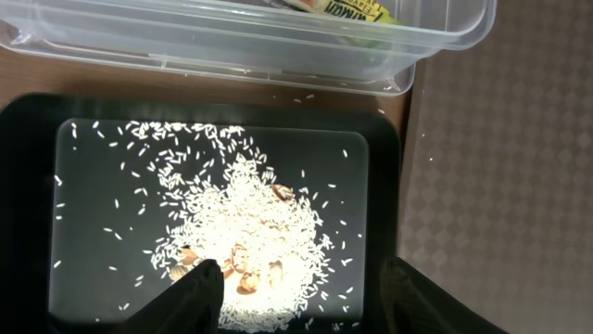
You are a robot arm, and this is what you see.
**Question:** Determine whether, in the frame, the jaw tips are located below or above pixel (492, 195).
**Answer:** below

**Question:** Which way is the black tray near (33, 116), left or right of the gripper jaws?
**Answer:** left

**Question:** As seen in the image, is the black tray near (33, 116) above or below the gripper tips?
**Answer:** above

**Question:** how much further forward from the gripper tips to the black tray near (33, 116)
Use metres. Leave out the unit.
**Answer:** 0.130

